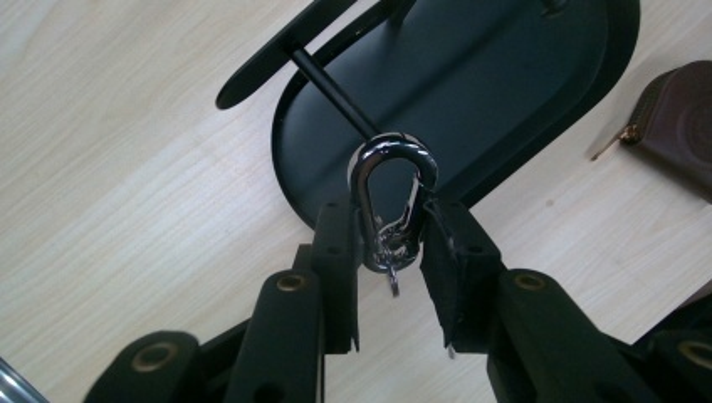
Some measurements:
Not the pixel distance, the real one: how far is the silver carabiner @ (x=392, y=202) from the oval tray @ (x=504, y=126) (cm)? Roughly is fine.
~11 cm
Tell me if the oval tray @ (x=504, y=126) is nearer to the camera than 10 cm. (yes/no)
no
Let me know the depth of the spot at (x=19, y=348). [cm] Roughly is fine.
~27 cm
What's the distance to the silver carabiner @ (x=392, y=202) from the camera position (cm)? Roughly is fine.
~29 cm
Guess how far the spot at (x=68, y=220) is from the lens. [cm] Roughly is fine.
~27 cm
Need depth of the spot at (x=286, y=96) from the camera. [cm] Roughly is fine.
~27 cm
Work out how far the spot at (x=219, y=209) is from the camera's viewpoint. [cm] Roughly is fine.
~28 cm
